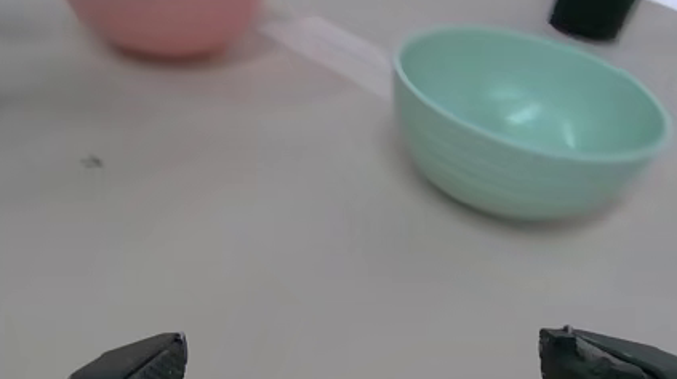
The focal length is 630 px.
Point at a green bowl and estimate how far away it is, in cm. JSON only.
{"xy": [520, 123], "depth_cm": 34.5}
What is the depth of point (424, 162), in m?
0.288
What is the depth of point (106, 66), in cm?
35.9
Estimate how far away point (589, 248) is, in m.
0.293
